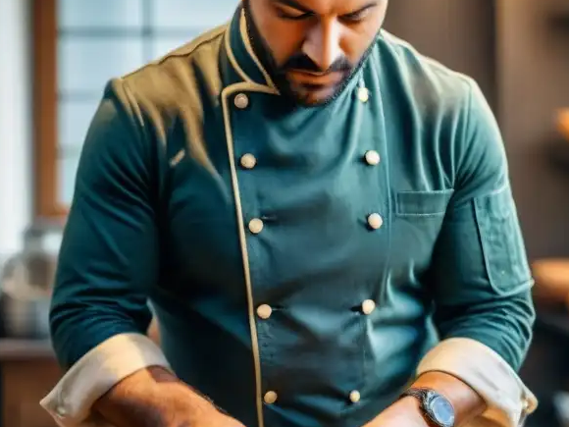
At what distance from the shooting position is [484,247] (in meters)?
1.76

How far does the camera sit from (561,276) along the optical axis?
356 cm

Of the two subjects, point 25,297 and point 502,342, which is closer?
point 502,342

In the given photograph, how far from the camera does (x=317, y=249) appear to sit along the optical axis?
1751 mm

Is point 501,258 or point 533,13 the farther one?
point 533,13

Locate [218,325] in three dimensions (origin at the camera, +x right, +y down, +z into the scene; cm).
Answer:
(-9, 15, 179)

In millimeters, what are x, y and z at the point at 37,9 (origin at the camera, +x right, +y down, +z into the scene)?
(-950, -787, 5082)

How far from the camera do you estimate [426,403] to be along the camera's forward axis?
1.58 meters

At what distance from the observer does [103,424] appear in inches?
66.5

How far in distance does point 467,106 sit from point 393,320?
32 centimetres

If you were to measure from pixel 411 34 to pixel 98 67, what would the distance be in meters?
1.31

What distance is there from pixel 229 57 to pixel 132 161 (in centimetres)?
21

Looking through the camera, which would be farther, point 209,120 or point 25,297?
point 25,297

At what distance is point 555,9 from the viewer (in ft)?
13.3

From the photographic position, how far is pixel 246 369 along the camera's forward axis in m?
1.80

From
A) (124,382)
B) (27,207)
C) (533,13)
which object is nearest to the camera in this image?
(124,382)

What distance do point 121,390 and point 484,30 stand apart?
10.6ft

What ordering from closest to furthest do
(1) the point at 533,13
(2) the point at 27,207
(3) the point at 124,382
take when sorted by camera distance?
1. (3) the point at 124,382
2. (1) the point at 533,13
3. (2) the point at 27,207

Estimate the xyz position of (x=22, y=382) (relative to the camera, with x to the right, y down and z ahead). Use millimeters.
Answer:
(-875, 564, 4389)

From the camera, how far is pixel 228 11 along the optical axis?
203 inches

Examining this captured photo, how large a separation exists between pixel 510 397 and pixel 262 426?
35 cm

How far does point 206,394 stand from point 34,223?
2.98 meters

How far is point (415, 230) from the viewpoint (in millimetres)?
1777
